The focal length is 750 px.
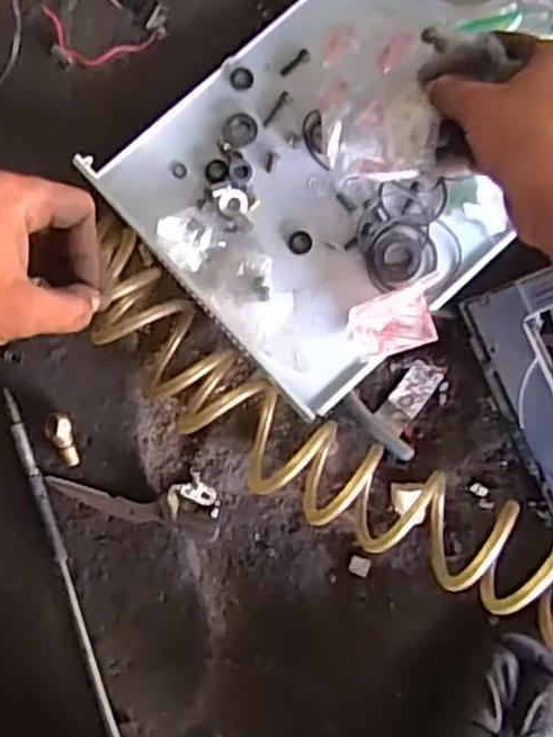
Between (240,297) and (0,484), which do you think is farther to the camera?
(0,484)

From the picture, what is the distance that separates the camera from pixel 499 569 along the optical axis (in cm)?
56.7

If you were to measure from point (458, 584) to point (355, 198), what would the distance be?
27.8 centimetres

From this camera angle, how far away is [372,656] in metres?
0.57

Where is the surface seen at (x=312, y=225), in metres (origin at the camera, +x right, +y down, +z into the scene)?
(0.026, -0.104, 0.535)

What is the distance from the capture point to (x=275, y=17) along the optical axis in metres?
0.55

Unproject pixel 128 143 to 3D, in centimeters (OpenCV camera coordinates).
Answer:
(-10.8, -16.4, 53.0)

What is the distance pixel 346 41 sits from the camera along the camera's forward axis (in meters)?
0.46

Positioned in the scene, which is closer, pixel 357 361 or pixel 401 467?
pixel 357 361

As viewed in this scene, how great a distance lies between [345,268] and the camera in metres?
0.54

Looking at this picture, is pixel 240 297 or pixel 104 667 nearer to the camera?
pixel 240 297

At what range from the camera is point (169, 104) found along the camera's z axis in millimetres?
538

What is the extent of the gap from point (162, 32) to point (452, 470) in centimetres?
40.1

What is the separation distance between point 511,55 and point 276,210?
0.628 ft

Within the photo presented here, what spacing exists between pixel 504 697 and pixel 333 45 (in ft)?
1.47

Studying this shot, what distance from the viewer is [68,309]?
0.38 meters

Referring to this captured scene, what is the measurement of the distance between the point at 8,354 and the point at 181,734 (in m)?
0.31

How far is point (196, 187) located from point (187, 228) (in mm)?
36

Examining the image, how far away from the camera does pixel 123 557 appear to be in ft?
1.89

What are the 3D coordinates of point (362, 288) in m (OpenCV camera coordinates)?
(0.061, -0.057, 0.532)

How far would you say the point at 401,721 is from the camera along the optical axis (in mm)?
562
